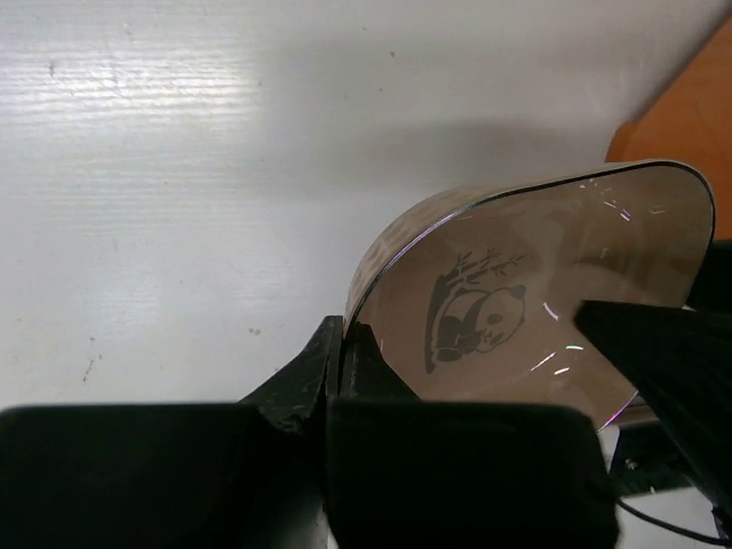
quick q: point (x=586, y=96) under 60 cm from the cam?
Yes.
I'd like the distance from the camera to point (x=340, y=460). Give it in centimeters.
About 3.1 cm.
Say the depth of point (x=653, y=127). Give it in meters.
Approximately 0.299 m.
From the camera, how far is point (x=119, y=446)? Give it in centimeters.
Depth: 3.2 cm.
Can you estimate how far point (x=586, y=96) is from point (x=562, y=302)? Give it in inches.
8.1 in
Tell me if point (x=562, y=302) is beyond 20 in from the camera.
No.
